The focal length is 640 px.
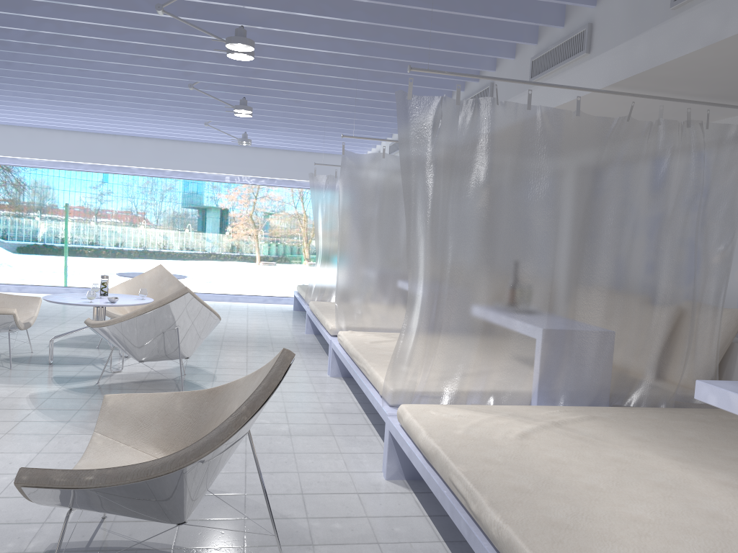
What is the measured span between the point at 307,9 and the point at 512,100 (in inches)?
60.4

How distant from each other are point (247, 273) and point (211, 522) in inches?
373

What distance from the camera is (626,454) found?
2422 millimetres

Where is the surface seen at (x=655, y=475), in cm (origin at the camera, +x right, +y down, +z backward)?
(99, 69, -220)

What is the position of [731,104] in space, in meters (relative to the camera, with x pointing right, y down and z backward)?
(1.95, -0.93, -3.44)

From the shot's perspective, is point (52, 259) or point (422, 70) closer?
point (422, 70)

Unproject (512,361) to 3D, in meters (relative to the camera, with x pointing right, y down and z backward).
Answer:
(0.73, 0.43, -3.24)

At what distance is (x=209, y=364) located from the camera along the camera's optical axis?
5.42 metres

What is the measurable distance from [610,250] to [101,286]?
3866 millimetres

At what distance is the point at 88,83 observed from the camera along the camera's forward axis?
6173 millimetres

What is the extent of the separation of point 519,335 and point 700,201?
1174mm

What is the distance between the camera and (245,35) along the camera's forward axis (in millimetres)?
3783

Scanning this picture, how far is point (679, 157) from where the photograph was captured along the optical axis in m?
3.29

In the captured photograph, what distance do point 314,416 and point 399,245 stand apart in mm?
1817

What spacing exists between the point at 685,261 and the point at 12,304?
16.7 feet

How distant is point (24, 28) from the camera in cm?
446

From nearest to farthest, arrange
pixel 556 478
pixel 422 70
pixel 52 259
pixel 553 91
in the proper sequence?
pixel 556 478, pixel 422 70, pixel 553 91, pixel 52 259

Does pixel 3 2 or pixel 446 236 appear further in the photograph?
pixel 3 2

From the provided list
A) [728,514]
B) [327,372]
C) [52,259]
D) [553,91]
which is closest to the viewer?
[728,514]

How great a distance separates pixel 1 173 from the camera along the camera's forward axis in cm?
1092

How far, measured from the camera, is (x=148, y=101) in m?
6.94

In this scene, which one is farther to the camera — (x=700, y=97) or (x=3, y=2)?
(x=3, y=2)

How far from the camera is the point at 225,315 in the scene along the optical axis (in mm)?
8598
